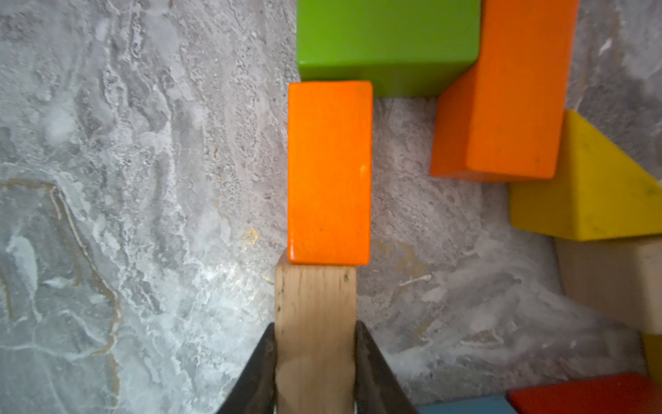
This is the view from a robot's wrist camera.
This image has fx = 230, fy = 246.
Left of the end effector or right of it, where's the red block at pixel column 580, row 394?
right

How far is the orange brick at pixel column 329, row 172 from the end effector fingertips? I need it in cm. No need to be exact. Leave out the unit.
6

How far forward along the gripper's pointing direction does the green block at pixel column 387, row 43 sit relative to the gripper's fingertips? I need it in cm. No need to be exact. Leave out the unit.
3

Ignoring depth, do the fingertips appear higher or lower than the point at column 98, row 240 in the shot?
lower

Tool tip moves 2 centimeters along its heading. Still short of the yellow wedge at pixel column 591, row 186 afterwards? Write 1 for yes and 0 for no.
0

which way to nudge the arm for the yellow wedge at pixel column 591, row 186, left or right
right

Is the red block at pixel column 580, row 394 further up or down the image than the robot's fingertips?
down

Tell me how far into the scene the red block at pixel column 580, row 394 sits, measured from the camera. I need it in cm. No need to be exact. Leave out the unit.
10

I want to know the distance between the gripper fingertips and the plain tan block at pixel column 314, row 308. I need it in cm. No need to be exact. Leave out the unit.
2

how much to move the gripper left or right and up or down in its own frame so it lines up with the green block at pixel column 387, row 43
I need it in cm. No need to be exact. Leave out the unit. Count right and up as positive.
[2, 10]

